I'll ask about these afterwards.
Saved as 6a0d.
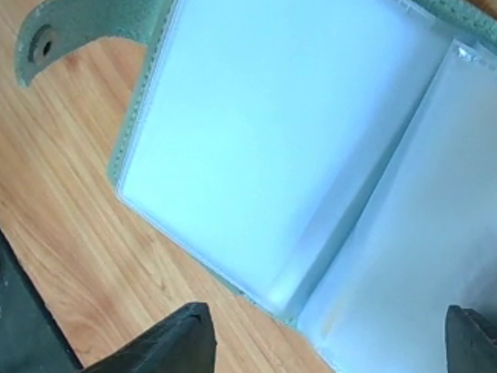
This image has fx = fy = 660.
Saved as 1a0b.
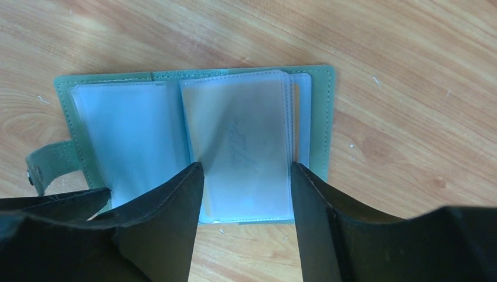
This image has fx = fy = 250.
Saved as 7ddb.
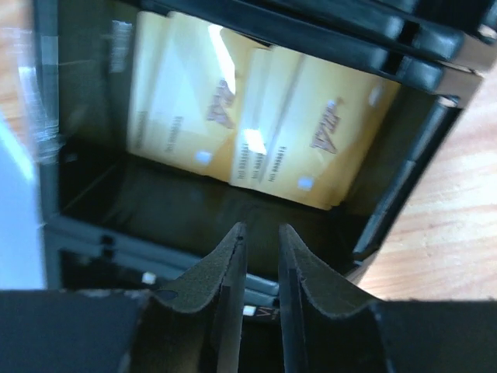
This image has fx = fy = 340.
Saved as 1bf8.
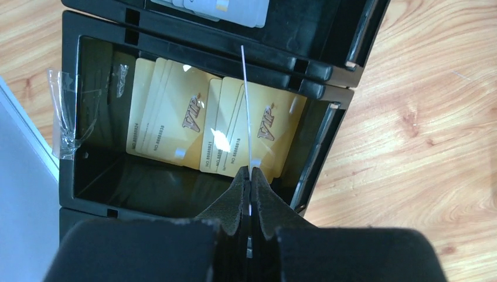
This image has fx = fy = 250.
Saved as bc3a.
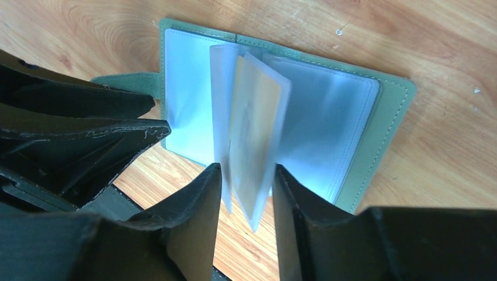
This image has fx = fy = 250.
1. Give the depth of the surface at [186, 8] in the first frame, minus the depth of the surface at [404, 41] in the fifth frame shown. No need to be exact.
4 centimeters
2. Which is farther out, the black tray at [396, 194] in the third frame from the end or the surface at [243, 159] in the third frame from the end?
The surface at [243, 159] in the third frame from the end
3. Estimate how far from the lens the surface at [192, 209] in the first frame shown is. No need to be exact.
18 centimeters
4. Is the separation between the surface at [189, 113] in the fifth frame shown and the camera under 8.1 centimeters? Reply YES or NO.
NO
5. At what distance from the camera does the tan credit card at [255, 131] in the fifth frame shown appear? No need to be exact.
13 centimeters
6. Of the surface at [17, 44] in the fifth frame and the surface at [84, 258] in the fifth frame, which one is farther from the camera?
The surface at [17, 44] in the fifth frame
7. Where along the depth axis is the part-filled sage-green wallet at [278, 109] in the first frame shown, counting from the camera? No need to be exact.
16 centimeters
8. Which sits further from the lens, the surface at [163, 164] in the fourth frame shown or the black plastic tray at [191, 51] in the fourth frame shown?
The surface at [163, 164] in the fourth frame shown
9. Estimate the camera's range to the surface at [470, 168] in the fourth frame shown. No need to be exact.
25 centimeters
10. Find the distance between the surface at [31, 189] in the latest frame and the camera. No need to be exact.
13 centimeters
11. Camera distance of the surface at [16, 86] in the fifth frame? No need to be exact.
14 centimeters
